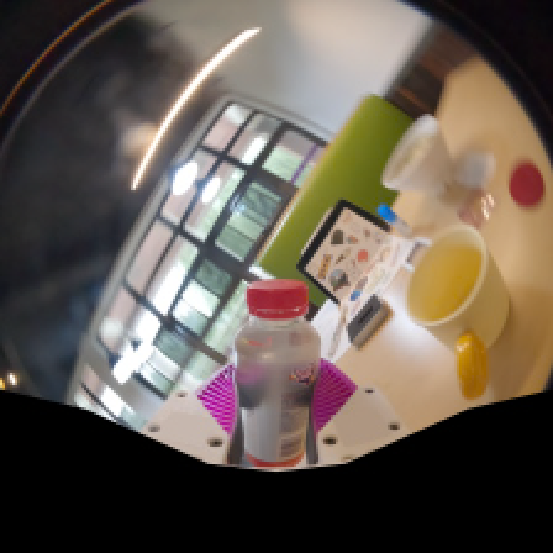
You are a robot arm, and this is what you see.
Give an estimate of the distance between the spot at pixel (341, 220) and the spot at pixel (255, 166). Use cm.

271 centimetres

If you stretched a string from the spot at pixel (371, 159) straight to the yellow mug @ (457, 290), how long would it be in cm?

111 centimetres

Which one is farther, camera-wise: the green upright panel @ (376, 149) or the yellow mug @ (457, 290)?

the green upright panel

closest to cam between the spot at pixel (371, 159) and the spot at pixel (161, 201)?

the spot at pixel (371, 159)

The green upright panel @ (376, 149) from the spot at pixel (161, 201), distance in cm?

305 centimetres

